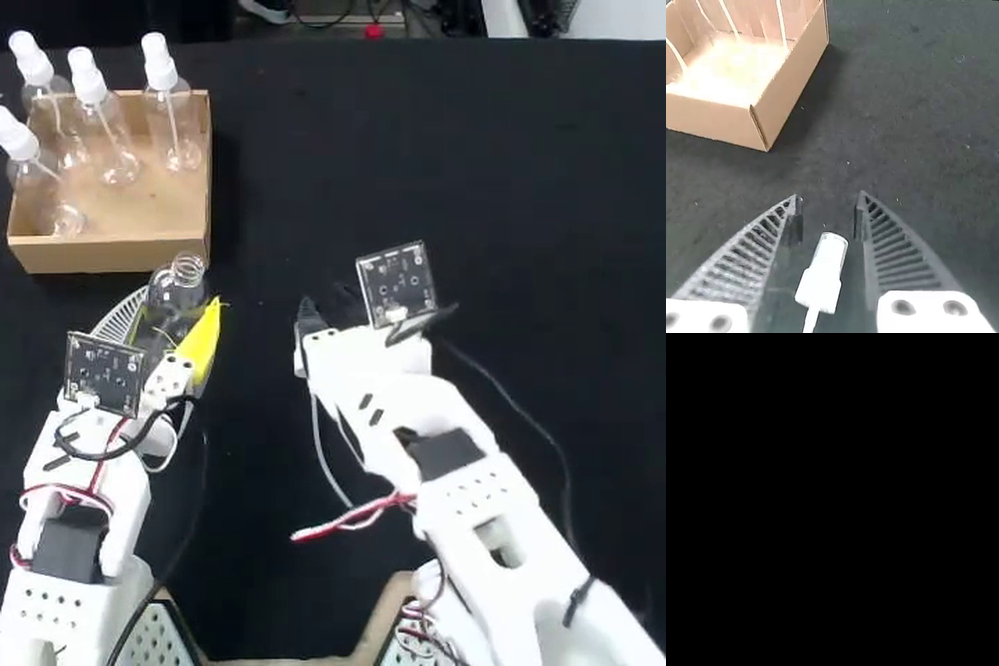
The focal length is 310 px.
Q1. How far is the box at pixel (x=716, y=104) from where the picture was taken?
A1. It's roughly 218 mm from the lens.

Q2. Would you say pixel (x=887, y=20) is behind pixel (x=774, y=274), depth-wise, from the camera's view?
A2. yes

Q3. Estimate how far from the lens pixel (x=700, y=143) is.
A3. I'd say 263 mm.

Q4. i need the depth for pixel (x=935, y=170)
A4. 225 mm, roughly.

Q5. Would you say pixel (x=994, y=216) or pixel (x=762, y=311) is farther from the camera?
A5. Probably pixel (x=994, y=216).

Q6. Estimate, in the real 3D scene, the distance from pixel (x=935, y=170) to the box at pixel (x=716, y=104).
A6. About 162 mm.

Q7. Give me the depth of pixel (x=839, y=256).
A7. The camera is 187 mm from pixel (x=839, y=256).

